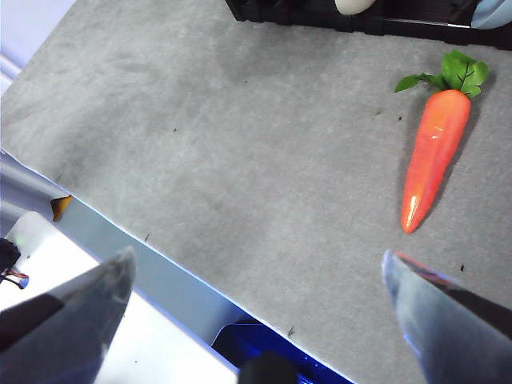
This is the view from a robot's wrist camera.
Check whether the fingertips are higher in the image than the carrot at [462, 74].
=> no
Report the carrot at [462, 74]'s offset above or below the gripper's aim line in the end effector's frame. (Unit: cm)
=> up: 5.1 cm
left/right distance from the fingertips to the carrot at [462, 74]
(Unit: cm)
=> right: 19.4 cm
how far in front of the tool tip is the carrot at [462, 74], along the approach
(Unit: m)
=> 0.251 m
